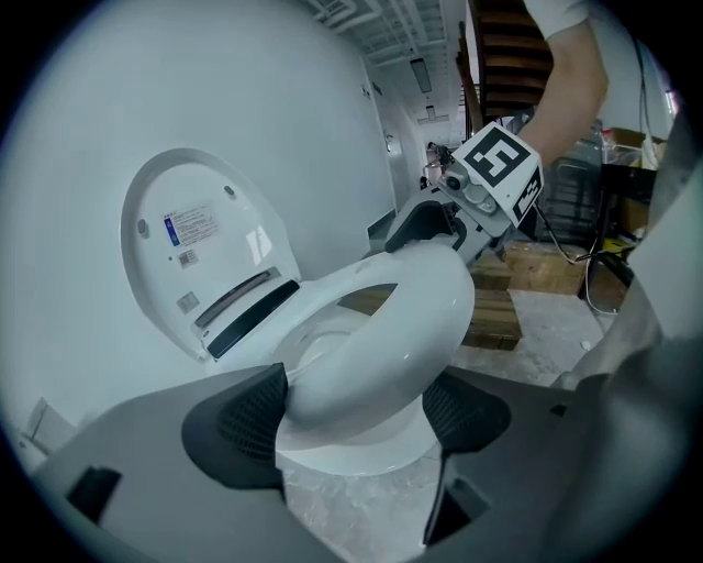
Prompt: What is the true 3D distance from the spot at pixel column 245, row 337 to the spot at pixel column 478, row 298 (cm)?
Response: 107.1 cm

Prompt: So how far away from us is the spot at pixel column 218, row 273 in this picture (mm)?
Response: 381 mm

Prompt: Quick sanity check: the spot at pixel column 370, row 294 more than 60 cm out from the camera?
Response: yep

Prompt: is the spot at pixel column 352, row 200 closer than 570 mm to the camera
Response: nope

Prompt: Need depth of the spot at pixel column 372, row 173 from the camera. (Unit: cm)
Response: 145.4 cm

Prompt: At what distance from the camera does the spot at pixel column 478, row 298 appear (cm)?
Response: 81.5 cm

